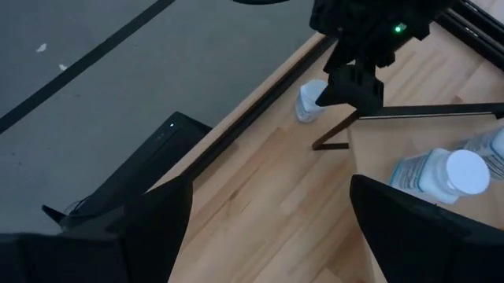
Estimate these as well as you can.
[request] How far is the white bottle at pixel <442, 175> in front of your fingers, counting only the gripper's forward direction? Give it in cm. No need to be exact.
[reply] Estimated 10 centimetres.
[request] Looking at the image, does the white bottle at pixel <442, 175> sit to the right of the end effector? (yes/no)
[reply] Yes.
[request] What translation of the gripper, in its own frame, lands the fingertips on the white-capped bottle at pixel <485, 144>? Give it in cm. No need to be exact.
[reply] Move 23 centimetres to the right, 4 centimetres down and 15 centimetres forward.
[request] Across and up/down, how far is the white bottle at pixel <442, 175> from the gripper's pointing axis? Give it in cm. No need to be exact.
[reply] The sideways and vertical offset from the gripper's axis to the white bottle at pixel <442, 175> is 15 centimetres to the right and 5 centimetres down.
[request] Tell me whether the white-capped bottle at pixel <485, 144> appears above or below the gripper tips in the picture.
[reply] The white-capped bottle at pixel <485, 144> appears above the gripper tips in the picture.
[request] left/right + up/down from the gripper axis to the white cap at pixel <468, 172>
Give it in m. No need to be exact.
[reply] Aligning the claw with the white cap at pixel <468, 172> in the tool frame takes 0.18 metres to the right and 0.04 metres down.
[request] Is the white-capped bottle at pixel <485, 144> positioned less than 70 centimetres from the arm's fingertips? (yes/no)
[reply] Yes.
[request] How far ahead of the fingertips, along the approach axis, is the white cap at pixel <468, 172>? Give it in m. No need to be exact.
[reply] Looks like 0.10 metres.
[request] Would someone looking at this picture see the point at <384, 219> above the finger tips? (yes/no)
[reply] No.
